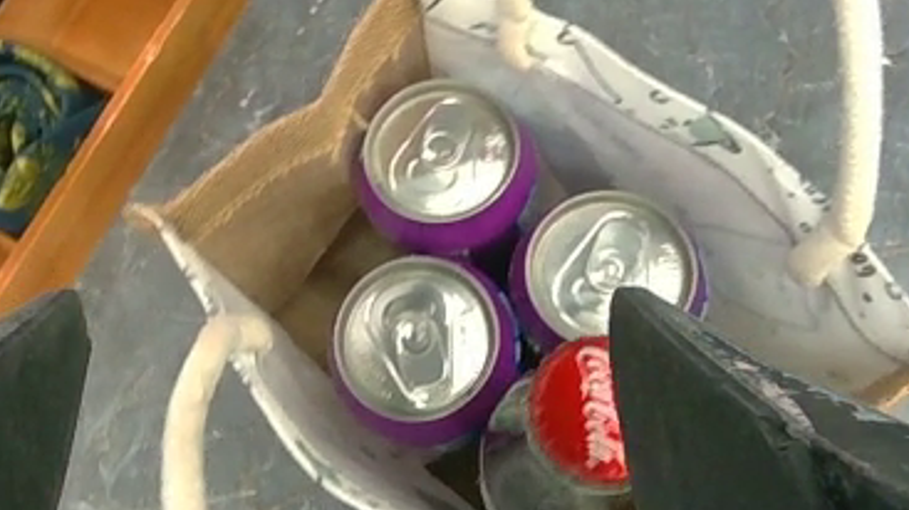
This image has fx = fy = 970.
tcp to the purple Fanta can at x=427, y=332 along the approach axis, how far
(A) 0.12 metres
(B) 0.06 metres
(C) 0.08 metres
Answer: C
Work out how far the canvas bag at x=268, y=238 is from the camera's viewpoint.
(A) 0.36 metres
(B) 0.23 metres
Answer: A
is the gripper right of the canvas bag
(A) Yes
(B) No
Answer: A
